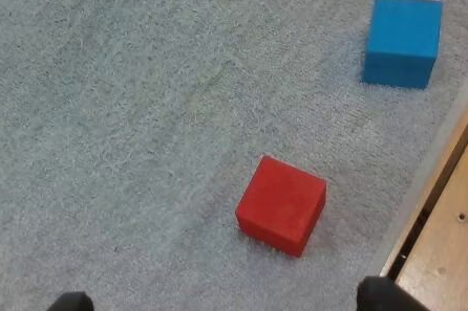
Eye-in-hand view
If this image loads line by line from the top down, which of the small blue cube at <403, 43> or the small red cube at <281, 202> appears on screen first? Format: JSON
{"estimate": "the small blue cube"}
To guard the small blue cube at <403, 43> against a sideways collision with the small red cube at <281, 202>, on which side of the small blue cube at <403, 43> should a bumper go, left or right? Format: JSON
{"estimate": "left"}
Suppose the robot is aiming for the small red cube at <281, 202> but is positioned above the small blue cube at <403, 43> by mistake. To fix this, should it move right or left? Format: JSON
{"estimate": "left"}
